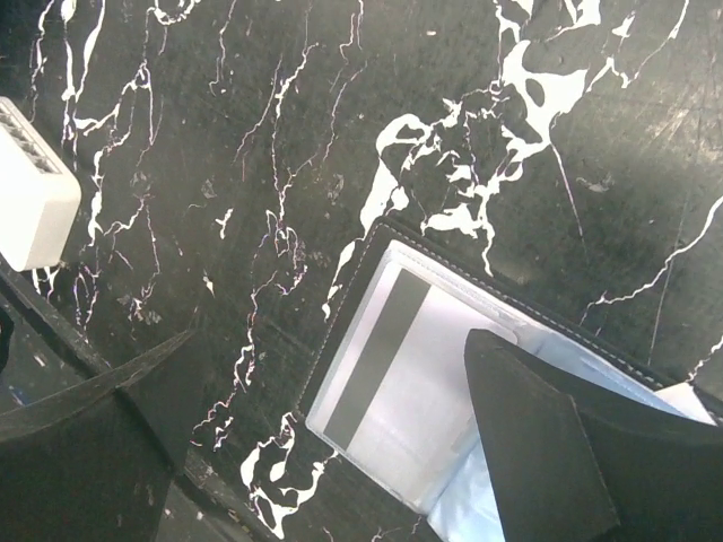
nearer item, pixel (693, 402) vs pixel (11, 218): pixel (693, 402)
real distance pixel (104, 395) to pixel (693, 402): 17 centimeters
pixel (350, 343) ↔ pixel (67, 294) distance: 22 centimeters
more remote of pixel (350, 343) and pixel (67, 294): pixel (67, 294)
